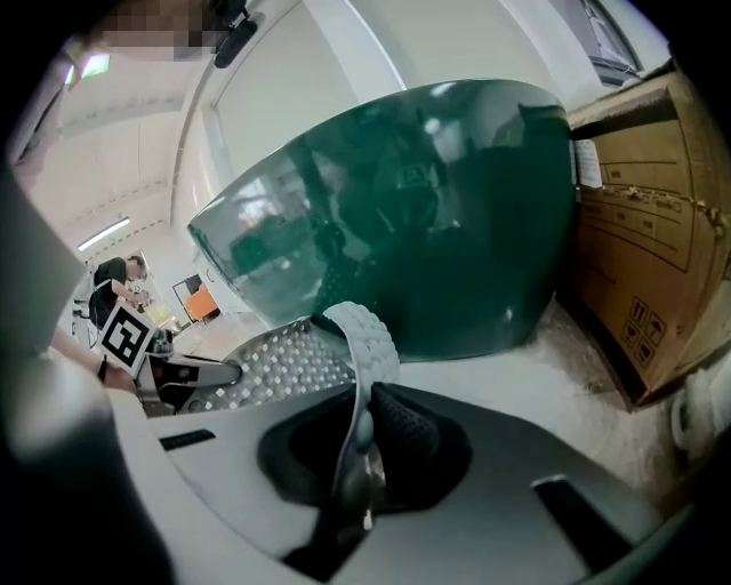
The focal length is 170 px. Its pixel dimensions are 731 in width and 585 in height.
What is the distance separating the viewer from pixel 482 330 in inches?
13.27

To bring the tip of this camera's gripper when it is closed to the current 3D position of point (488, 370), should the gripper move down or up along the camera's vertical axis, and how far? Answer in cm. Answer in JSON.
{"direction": "down", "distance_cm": 12.7}

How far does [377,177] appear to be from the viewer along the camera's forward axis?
0.703 ft

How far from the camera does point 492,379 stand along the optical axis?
0.319 metres

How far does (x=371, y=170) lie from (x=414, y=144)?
0.220 ft

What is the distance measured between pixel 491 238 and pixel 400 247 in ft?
0.480

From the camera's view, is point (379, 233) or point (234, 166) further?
point (234, 166)

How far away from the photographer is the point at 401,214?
0.238 m

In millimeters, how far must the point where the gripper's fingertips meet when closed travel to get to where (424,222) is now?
228

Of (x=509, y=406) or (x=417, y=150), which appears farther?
(x=509, y=406)

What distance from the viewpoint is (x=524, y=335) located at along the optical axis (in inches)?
13.01

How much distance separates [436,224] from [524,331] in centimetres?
34.6

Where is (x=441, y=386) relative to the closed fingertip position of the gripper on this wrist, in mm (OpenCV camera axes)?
(181, 161, 253)

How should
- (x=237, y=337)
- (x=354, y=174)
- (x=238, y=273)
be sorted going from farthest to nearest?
(x=237, y=337)
(x=238, y=273)
(x=354, y=174)

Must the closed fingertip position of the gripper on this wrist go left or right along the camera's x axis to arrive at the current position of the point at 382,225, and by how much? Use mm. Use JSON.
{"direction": "right", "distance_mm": 30}

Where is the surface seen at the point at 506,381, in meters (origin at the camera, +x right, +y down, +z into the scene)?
(0.312, 0.192, 0.301)

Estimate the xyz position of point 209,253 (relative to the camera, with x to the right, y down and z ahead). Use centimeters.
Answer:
(-45.8, -12.4, 39.0)

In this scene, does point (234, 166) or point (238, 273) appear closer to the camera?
point (238, 273)

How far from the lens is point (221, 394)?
17.9 centimetres

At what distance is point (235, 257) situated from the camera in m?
0.371

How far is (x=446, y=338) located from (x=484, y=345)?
0.104 metres

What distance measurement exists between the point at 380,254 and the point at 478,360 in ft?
1.191

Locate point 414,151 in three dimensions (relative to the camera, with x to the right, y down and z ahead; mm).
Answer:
(61, -188, 182)

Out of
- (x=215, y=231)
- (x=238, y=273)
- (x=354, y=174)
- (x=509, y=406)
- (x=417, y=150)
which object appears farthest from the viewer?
(x=238, y=273)

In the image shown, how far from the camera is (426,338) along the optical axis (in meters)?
0.385

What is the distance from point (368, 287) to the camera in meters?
0.331

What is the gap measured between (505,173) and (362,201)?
0.686 ft
